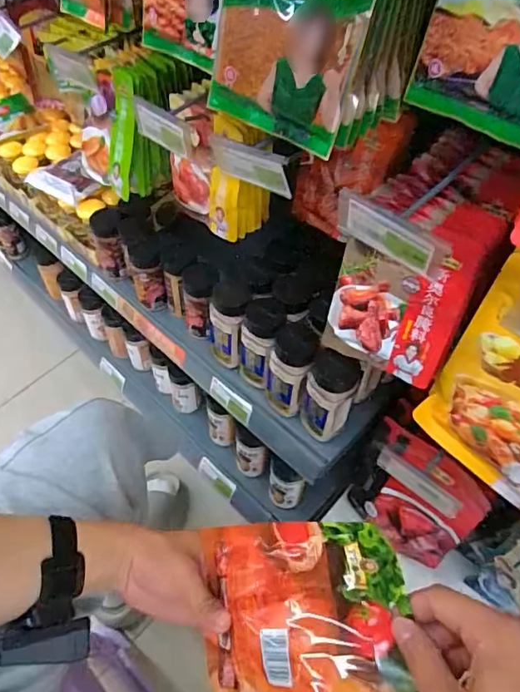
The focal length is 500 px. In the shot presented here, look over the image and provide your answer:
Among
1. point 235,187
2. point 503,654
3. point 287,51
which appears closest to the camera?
point 503,654

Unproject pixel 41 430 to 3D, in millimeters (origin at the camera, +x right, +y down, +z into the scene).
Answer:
(-240, 87, 529)

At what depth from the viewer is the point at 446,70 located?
405mm

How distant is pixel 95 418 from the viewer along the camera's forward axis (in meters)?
0.55

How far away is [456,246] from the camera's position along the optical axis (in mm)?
463

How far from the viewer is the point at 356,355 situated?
582 millimetres

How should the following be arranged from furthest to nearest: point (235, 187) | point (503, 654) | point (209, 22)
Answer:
point (235, 187)
point (209, 22)
point (503, 654)

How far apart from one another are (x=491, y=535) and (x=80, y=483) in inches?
22.58

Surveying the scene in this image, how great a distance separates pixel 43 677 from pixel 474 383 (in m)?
0.48

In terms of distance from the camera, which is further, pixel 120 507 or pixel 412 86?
pixel 120 507

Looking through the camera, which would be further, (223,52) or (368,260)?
(368,260)

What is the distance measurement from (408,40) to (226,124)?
0.24 meters

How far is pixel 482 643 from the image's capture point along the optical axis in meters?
0.30

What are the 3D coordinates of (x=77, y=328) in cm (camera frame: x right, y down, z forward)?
(-42.4, -4.9, 110.9)

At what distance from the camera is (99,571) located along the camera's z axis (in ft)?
1.43

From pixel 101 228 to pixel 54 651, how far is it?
0.60m

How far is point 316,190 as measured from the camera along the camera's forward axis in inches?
26.67

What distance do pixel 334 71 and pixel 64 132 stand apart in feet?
2.57

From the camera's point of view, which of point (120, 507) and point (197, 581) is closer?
point (197, 581)

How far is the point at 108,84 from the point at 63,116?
1.399 ft

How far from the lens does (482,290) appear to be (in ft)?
1.57

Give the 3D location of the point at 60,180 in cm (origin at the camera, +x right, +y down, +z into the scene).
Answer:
(-34.8, -29.0, 81.0)

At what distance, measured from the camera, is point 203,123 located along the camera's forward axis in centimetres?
58.8
